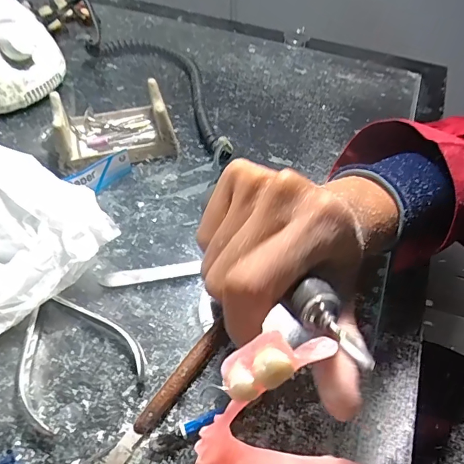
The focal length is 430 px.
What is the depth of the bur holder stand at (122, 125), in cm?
37.4
